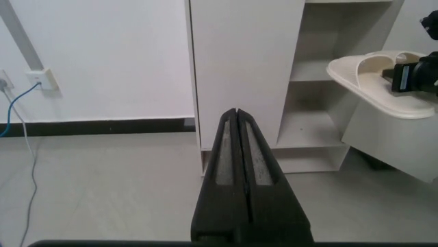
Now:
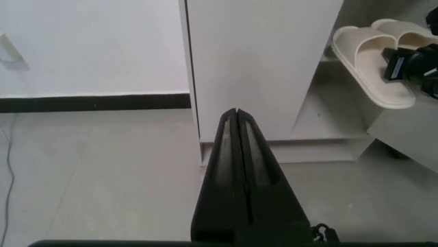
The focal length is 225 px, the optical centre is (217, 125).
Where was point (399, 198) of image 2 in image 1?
[379, 202]
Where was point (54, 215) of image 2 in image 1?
[71, 219]
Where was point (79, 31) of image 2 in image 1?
[106, 67]
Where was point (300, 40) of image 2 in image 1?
[273, 63]
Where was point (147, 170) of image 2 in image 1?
[154, 181]
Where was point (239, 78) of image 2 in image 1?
[231, 92]
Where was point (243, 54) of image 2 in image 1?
[233, 74]
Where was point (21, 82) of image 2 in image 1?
[52, 109]
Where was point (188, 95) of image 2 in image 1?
[191, 118]
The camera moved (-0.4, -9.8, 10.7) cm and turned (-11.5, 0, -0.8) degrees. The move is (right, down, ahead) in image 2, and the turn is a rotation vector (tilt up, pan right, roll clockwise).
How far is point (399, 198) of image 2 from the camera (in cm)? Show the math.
In image 1: (379, 202)
Lens distortion: small
With the camera's turn undone = (379, 202) rotated by (11.5, 0, 0.8) degrees = (371, 156)
Parallax in y = 156 − 198 = -42 px
Pixels from centre = 156 − 125 = 31 px
Depth = (focal length × move down − pixels from centre × move ahead) / parallax = (225 × (-9.8) − 31 × 10.7) / (-42) = (-2205 − 331.7) / (-42) = -2536.7 / (-42) = 60.4 cm
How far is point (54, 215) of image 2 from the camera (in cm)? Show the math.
In image 1: (71, 219)
Lens distortion: small
With the camera's turn undone = (71, 219) rotated by (11.5, 0, 0.8) degrees = (79, 168)
Parallax in y = 168 − 215 = -47 px
Pixels from centre = 168 − 125 = 43 px
Depth = (focal length × move down − pixels from centre × move ahead) / parallax = (225 × (-9.8) − 43 × 10.7) / (-47) = (-2205 − 460.1) / (-47) = -2665.1 / (-47) = 56.7 cm
